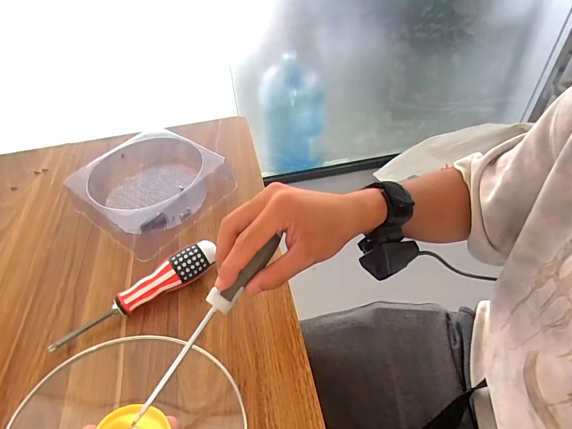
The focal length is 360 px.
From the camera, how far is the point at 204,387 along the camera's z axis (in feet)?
1.067

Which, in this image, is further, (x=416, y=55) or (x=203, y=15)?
(x=416, y=55)

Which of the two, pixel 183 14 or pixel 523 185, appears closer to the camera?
pixel 523 185

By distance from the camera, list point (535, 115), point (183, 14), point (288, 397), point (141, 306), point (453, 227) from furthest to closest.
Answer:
point (535, 115) → point (183, 14) → point (453, 227) → point (141, 306) → point (288, 397)

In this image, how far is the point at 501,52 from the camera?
1.441 m

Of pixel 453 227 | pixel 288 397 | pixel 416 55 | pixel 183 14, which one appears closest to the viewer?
pixel 288 397

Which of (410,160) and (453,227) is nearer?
(453,227)

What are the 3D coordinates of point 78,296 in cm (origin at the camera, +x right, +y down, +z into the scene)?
(-23.4, 9.2, 40.3)

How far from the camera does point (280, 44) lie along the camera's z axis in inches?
50.27

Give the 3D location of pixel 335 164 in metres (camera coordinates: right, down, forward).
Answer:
(0.222, -0.225, 1.633)

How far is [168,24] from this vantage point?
106.0 cm

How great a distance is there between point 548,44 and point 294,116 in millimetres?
1018

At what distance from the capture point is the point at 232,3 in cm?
99.2

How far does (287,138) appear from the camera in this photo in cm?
143.2

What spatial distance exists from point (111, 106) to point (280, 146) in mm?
653

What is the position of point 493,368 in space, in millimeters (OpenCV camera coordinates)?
(217, 161, 387)

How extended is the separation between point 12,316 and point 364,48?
1.391 meters

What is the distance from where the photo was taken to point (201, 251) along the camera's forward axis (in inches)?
15.48

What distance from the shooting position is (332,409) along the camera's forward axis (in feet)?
1.619

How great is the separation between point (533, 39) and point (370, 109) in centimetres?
67.0

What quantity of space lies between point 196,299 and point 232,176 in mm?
199

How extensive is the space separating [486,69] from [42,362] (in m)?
1.698

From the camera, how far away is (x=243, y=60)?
1.331 m
